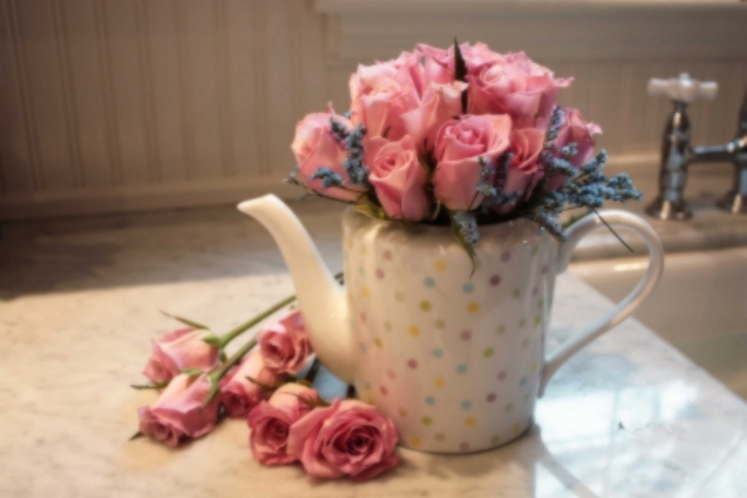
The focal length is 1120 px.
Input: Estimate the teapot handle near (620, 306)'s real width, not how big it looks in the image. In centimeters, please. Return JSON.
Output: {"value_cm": 5.5}
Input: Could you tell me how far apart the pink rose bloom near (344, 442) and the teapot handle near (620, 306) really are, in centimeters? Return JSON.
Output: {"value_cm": 18.0}
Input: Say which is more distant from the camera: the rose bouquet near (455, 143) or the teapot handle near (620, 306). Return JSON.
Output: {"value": "teapot handle"}
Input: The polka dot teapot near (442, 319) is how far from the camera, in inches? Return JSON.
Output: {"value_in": 23.2}
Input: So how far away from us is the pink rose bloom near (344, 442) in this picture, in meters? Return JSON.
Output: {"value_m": 0.599}
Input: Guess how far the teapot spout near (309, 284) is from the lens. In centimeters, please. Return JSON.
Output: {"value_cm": 65.7}
